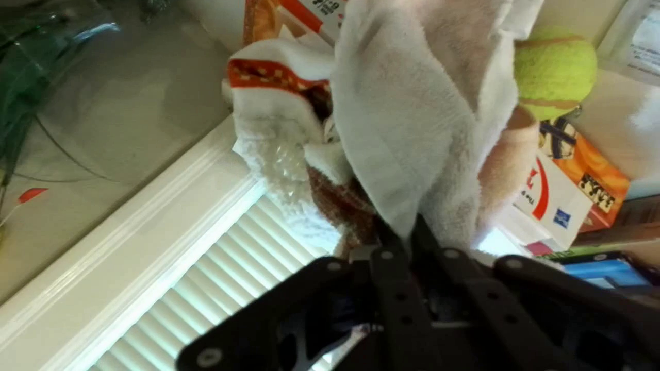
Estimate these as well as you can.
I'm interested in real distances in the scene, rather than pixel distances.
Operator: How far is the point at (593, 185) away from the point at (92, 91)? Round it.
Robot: 58 centimeters
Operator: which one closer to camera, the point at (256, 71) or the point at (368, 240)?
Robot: The point at (368, 240)
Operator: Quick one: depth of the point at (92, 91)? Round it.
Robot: 51 centimeters
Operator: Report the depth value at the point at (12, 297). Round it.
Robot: 40 centimeters
